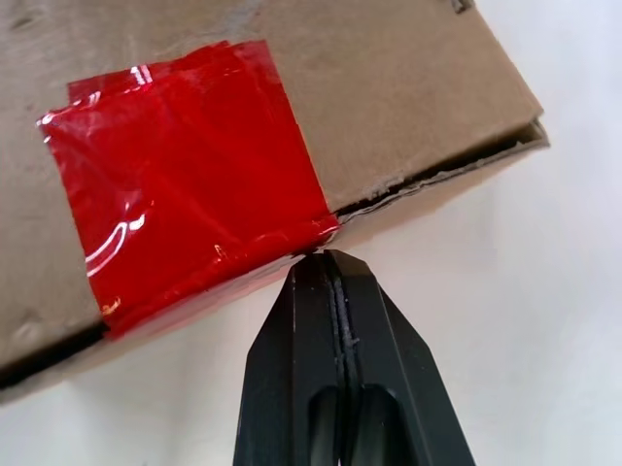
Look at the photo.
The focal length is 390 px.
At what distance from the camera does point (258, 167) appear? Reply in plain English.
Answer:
I'd say 2.9 inches.
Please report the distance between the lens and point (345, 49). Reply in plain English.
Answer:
About 3.5 inches.
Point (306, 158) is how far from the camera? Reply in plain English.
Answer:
3.1 inches, roughly.
